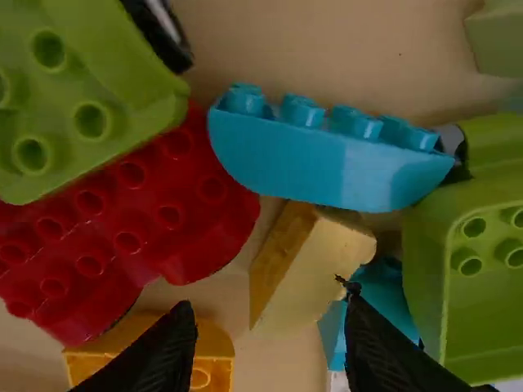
Horizontal and vertical move so the jaws point at the cream block at pixel (314,265)?
Answer:
0.5 inches right, 0.5 inches up.
Checking: how far is the cream block at pixel (314,265) from my camera right now?
A: 8.4 inches
B: 5.6 inches
C: 2.5 inches
D: 3.8 inches
Answer:
D
